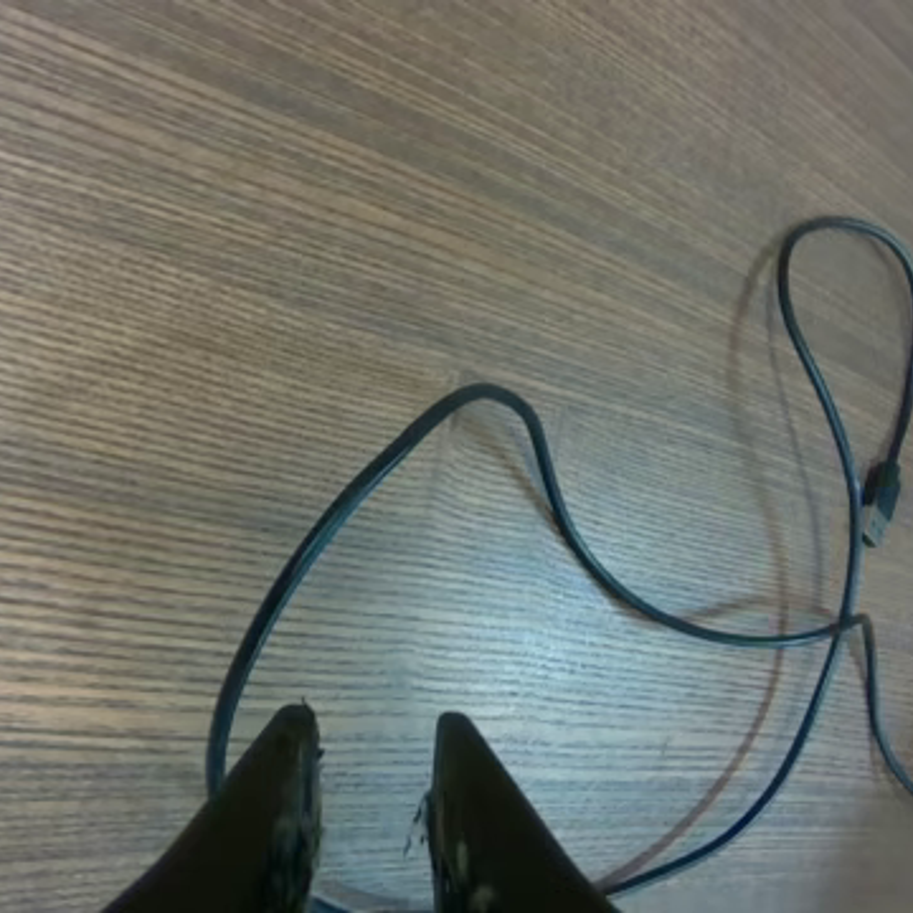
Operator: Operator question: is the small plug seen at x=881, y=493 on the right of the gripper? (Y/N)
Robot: Y.
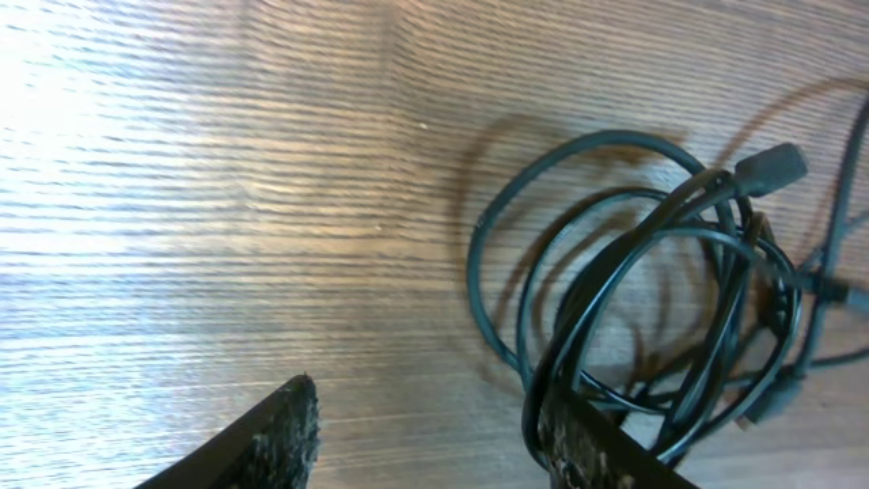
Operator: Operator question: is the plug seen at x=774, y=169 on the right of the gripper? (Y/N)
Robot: Y.
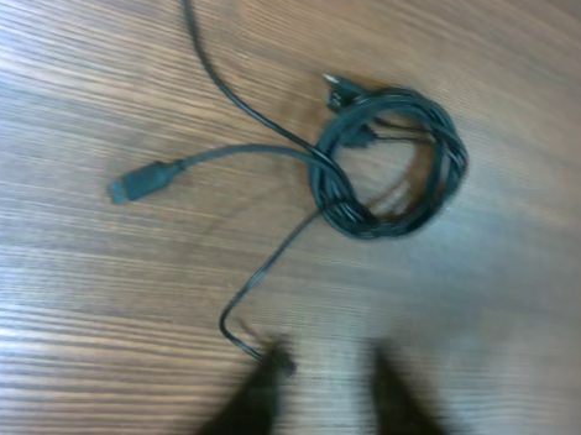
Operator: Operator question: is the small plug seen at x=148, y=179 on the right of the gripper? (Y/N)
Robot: N.
